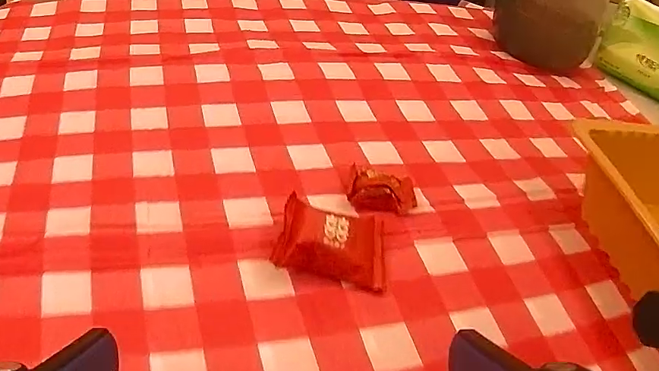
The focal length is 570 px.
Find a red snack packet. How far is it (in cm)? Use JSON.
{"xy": [326, 243], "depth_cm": 30.6}
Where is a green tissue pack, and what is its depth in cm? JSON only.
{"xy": [651, 45], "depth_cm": 57.1}
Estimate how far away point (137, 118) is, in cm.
41.2
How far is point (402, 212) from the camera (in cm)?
36.3
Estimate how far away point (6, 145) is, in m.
0.37
